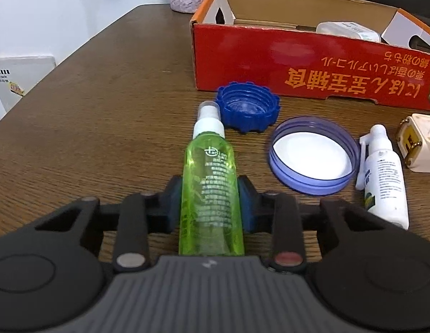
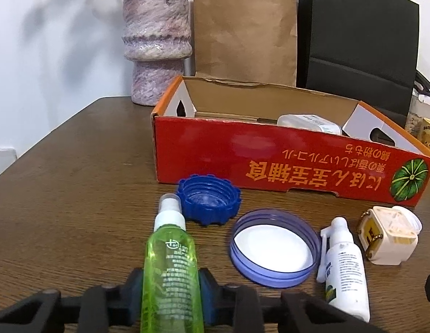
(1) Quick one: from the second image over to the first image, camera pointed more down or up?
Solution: down
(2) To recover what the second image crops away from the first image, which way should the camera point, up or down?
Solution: down
